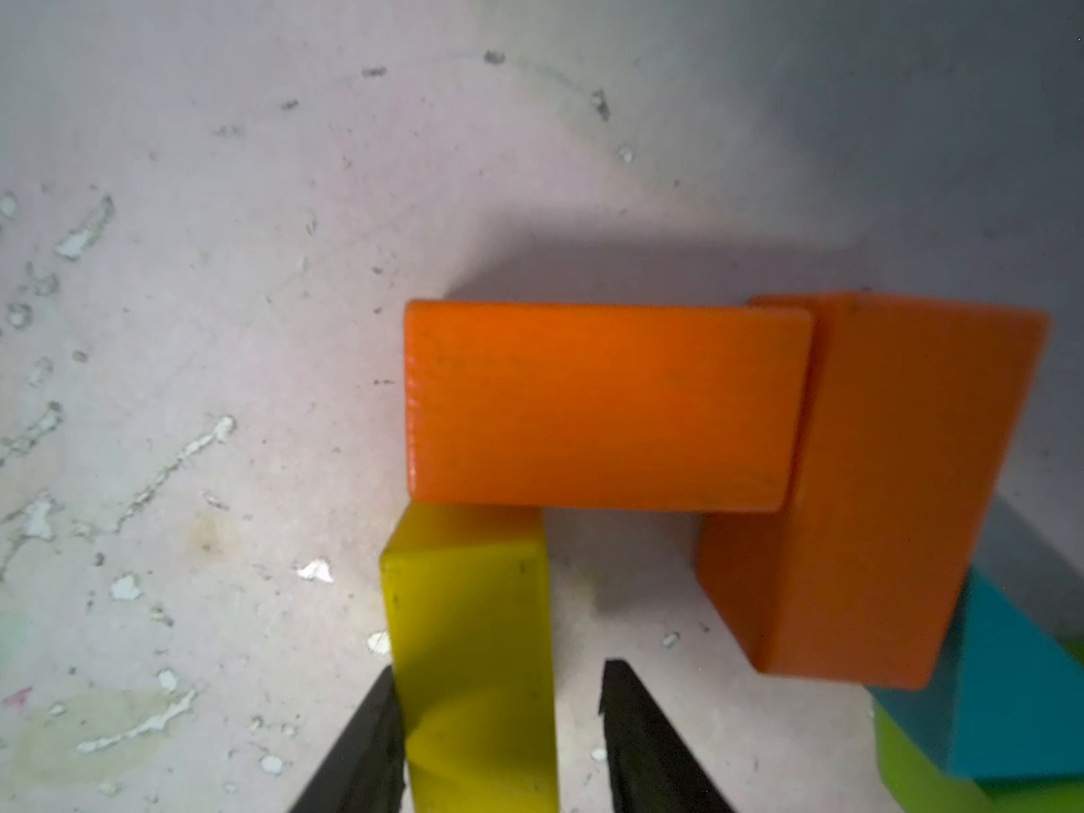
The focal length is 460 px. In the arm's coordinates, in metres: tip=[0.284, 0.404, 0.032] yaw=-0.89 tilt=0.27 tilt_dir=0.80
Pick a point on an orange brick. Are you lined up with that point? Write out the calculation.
Orange brick: at (600, 408)
Going straight down, the gripper lands at: (495, 676)
Offset right in the picture ~ 0.016 m
Offset up in the picture ~ 0.055 m
Picture right, in the arm's axes = (cos(yaw), sin(yaw)) = (cos(-0.89), sin(-0.89)) = (0.629, -0.777)
Picture up, in the arm's axes = (-sin(yaw), cos(yaw)) = (0.777, 0.629)
Move = offset right * picture right + offset up * picture up = 0.016 * (0.629, -0.777) + 0.055 * (0.777, 0.629) = (0.053, 0.022) m
Goal = tip + move = (0.284, 0.404) + (0.053, 0.022) = (0.337, 0.426) m
Length of the move = sqrt(0.053**2 + 0.022**2) = 0.057 m
Lined up (within 0.02 m)? 0.057 >= 0.02, so no
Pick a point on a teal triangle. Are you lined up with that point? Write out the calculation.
Teal triangle: at (1022, 690)
Going straight down, the gripper lands at: (495, 676)
Offset right in the picture ~ 0.091 m
Offset up in the picture ~ 0.010 m, after correcting for the viewing angle (in raw pixels, the point is below the landing spot)
Picture right, in the arm's axes = (cos(yaw), sin(yaw)) = (cos(-0.89), sin(-0.89)) = (0.629, -0.777)
Picture up, in the arm's axes = (-sin(yaw), cos(yaw)) = (0.777, 0.629)
Move = offset right * picture right + offset up * picture up = 0.091 * (0.629, -0.777) + 0.010 * (0.777, 0.629) = (0.065, -0.064) m
Goal = tip + move = (0.284, 0.404) + (0.065, -0.064) = (0.349, 0.340) m
Length of the move = sqrt(0.065**2 + (-0.064)**2) = 0.091 m
Lined up (within 0.02 m)? 0.091 >= 0.02, so no
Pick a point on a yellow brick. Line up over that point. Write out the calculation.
Yellow brick: at (473, 634)
Going straight down, the gripper lands at: (495, 676)
Offset right in the picture ~ -0.003 m
Offset up in the picture ~ 0.020 m
Picture right, in the arm's axes = (cos(yaw), sin(yaw)) = (cos(-0.89), sin(-0.89)) = (0.629, -0.777)
Picture up, in the arm's axes = (-sin(yaw), cos(yaw)) = (0.777, 0.629)
Move = offset right * picture right + offset up * picture up = -0.003 * (0.629, -0.777) + 0.020 * (0.777, 0.629) = (0.014, 0.015) m
Goal = tip + move = (0.284, 0.404) + (0.014, 0.015) = (0.298, 0.419) m
Length of the move = sqrt(0.014**2 + 0.015**2) = 0.021 m
Lined up already (within 0.02 m)? 0.021 >= 0.02, so no
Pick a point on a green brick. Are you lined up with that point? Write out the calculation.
Green brick: at (917, 774)
Going straight down, the gripper lands at: (495, 676)
Offset right in the picture ~ 0.094 m
Offset up in the picture ~ -0.024 m
Picture right, in the arm's axes = (cos(yaw), sin(yaw)) = (cos(-0.89), sin(-0.89)) = (0.629, -0.777)
Picture up, in the arm's axes = (-sin(yaw), cos(yaw)) = (0.777, 0.629)
Move = offset right * picture right + offset up * picture up = 0.094 * (0.629, -0.777) + (-0.024) * (0.777, 0.629) = (0.040, -0.088) m
Goal = tip + move = (0.284, 0.404) + (0.040, -0.088) = (0.324, 0.316) m
Length of the move = sqrt(0.040**2 + (-0.088)**2) = 0.097 m
Lined up (within 0.02 m)? 0.097 >= 0.02, so no
